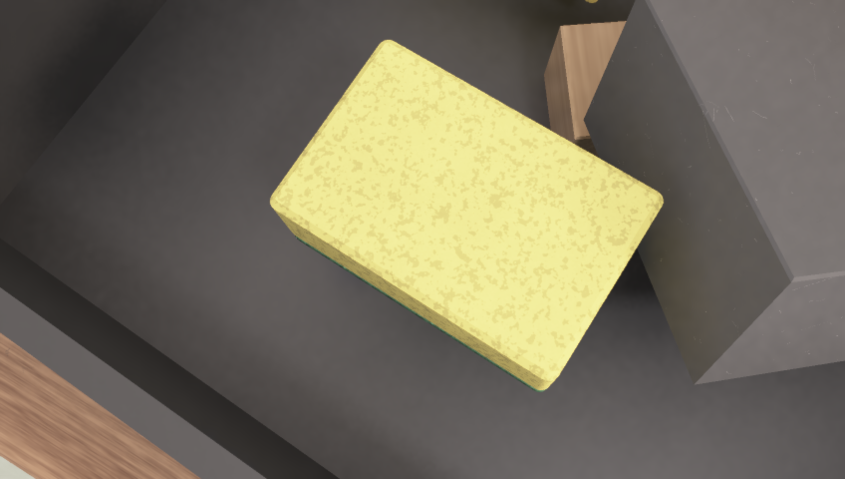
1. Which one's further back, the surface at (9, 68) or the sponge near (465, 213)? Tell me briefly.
The surface at (9, 68).
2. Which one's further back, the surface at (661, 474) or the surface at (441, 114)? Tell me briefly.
The farther one is the surface at (661, 474).
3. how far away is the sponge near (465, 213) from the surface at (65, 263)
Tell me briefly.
Around 186 millimetres, point to point.
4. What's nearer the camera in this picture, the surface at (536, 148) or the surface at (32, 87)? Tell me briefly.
The surface at (536, 148) is nearer.
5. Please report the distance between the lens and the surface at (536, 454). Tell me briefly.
Close to 321 millimetres.
